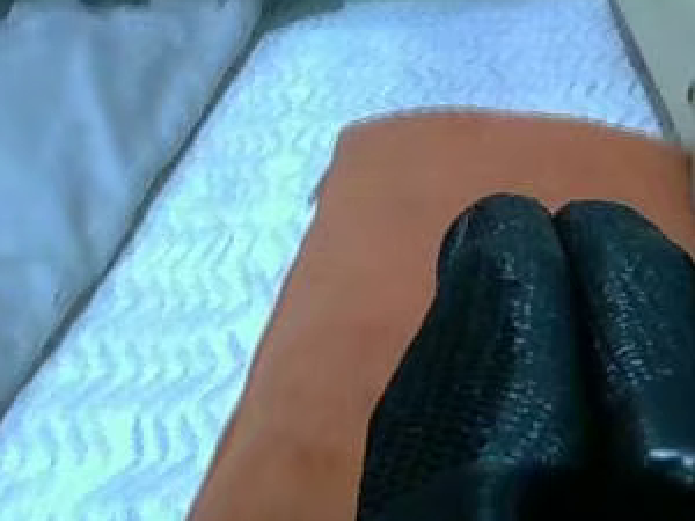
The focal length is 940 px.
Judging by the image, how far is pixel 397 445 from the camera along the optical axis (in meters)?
0.067

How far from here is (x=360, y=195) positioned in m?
0.519

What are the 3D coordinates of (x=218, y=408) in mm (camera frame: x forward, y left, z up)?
(526, 66, -78)

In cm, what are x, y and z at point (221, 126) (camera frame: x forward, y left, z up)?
(83.1, 10.8, 11.8)

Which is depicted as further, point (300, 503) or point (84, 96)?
point (84, 96)

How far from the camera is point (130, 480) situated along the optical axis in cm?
49.2

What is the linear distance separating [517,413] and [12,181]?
2.423 feet

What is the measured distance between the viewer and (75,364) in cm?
58.6

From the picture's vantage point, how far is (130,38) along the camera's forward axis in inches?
37.38

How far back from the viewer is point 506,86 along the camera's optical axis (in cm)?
81.4

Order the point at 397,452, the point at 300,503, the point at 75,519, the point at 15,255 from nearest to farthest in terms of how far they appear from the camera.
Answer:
the point at 397,452 → the point at 300,503 → the point at 75,519 → the point at 15,255

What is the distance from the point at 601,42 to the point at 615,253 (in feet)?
2.764

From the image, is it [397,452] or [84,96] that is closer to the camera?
[397,452]

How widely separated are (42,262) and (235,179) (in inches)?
6.41

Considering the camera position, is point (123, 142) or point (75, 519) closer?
point (75, 519)

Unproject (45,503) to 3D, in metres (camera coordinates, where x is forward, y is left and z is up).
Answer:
(0.492, 0.143, -0.116)

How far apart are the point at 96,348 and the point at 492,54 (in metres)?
0.467

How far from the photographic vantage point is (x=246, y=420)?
39.0cm

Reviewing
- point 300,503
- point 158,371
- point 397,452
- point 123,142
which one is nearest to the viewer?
point 397,452

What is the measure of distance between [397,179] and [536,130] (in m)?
0.096

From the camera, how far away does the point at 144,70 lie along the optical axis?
883mm

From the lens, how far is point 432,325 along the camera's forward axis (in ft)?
0.243

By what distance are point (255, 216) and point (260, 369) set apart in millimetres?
292
